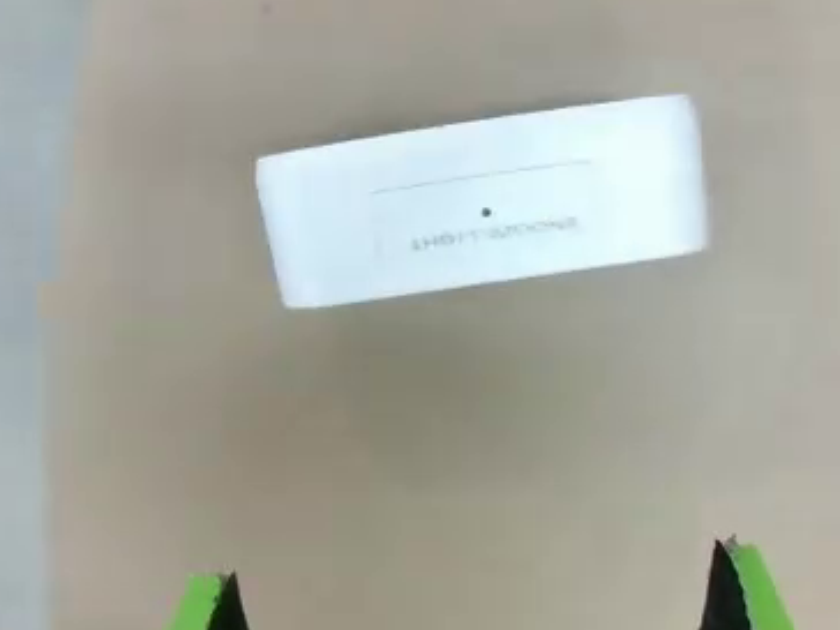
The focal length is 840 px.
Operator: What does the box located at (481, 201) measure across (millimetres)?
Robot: 47 millimetres
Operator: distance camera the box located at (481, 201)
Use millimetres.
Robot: 240 millimetres
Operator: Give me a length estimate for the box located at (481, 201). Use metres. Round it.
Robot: 0.13 metres
